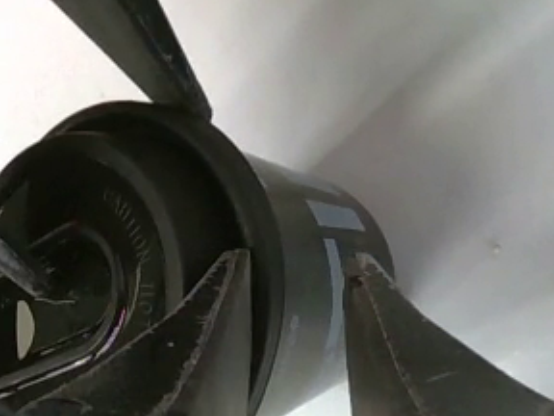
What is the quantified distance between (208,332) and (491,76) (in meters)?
0.146

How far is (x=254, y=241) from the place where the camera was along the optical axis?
0.151 m

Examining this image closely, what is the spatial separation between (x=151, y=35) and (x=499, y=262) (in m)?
0.118

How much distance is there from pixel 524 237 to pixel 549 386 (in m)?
0.041

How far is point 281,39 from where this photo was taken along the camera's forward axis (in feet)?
0.851

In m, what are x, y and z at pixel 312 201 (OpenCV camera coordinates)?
(0.009, -0.002, 0.193)

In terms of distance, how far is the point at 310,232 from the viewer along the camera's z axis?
17.8 cm

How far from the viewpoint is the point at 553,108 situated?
0.206 meters

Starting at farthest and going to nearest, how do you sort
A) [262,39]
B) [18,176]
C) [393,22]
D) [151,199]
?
[262,39], [393,22], [18,176], [151,199]

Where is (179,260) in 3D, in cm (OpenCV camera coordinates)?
(-1.8, 1.0, 14.5)

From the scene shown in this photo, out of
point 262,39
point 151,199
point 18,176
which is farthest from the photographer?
point 262,39

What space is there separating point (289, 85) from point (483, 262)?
90 mm

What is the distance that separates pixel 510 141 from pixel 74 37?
0.196 meters

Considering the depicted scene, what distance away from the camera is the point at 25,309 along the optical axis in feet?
0.556

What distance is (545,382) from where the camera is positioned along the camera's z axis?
0.206 meters

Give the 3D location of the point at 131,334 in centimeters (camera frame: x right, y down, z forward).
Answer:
(-2.8, 2.5, 15.0)

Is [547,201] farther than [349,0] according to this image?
No

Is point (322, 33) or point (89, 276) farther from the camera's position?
point (322, 33)

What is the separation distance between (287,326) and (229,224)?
0.080 feet

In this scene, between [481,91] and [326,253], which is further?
[481,91]

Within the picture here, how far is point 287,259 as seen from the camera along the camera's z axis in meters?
0.160

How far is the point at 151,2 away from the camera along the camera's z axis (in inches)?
6.14

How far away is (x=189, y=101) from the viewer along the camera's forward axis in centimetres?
17.0
